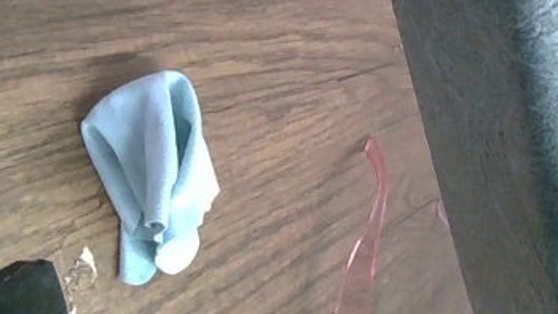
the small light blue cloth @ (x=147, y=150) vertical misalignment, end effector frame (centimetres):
down 5.1
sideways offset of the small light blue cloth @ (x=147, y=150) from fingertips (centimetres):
left 7.4
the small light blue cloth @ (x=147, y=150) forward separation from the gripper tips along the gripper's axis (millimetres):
122
